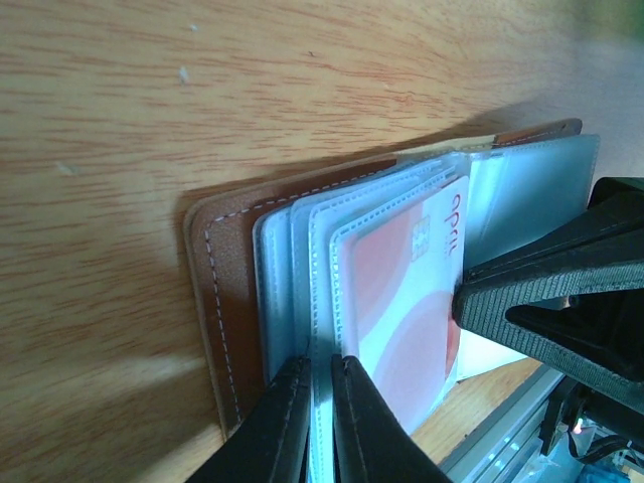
<question>Do you think the card holder seen at column 216, row 302 or the pinkish card seen at column 403, row 302 is closer to the camera?</question>
<answer>The card holder</answer>
<question>Please report the distance between the lens and the surface at column 246, row 296. Measure in cm. Roughly is fine. Say it as you would aloud.</question>
<answer>Eight centimetres</answer>
<question>For this photo, is the surface at column 176, row 462 or the surface at column 552, row 460 closer to the camera?</question>
<answer>The surface at column 176, row 462</answer>
